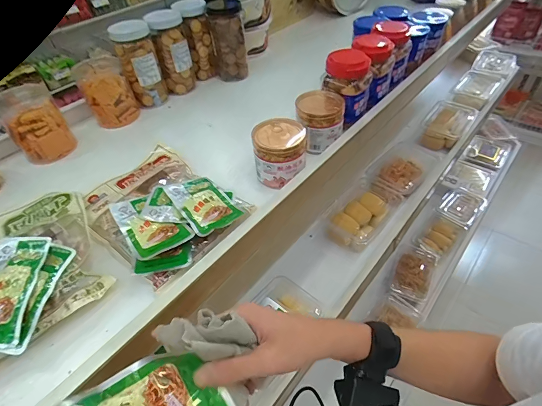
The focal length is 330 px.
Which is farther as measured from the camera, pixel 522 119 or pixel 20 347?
pixel 522 119

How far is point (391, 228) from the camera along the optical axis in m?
0.876

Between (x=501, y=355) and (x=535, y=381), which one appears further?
(x=501, y=355)

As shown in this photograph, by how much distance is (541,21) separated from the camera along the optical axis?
203.4 cm

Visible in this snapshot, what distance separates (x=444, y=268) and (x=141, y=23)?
1269 mm

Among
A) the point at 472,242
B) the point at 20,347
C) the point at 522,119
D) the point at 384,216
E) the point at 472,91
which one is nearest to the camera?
the point at 20,347

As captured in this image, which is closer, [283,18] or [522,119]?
[283,18]

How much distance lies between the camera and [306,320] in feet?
1.163

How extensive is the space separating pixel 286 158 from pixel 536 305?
1985 millimetres

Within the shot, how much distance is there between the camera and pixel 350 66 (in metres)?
0.682

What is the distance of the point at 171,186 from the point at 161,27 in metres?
0.488

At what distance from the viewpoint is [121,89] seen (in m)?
0.802

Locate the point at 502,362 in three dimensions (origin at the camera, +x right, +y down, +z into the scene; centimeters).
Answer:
(23.9, 16.5, 34.3)

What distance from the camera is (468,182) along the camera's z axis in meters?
1.459

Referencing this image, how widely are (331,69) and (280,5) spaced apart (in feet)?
2.181

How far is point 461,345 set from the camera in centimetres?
37.9

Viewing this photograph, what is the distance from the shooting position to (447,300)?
1.428 metres

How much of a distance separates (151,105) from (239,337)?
78.0 cm

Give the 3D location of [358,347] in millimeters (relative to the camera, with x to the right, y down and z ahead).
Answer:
(91, 151, 347)

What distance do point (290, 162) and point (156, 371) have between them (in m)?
0.406

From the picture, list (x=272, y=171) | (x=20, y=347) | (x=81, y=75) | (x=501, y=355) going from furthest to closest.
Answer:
(x=81, y=75) → (x=272, y=171) → (x=20, y=347) → (x=501, y=355)

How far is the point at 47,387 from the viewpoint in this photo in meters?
0.423

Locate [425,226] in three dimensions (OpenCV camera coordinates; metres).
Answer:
(0.592, 0.089, 1.277)
